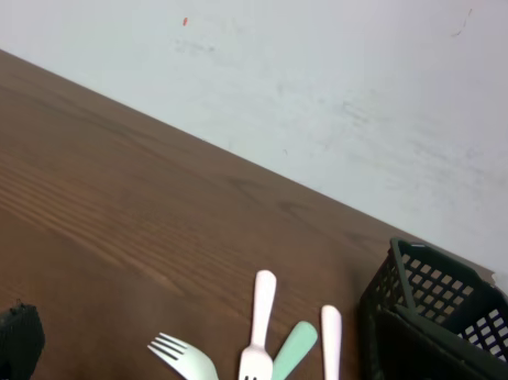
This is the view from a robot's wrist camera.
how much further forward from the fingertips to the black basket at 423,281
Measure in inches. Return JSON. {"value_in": 9.1}
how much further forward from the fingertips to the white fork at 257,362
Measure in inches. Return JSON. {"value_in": 5.4}
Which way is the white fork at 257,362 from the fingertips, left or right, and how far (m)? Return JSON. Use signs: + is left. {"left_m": -0.045}
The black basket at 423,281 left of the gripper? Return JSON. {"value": false}
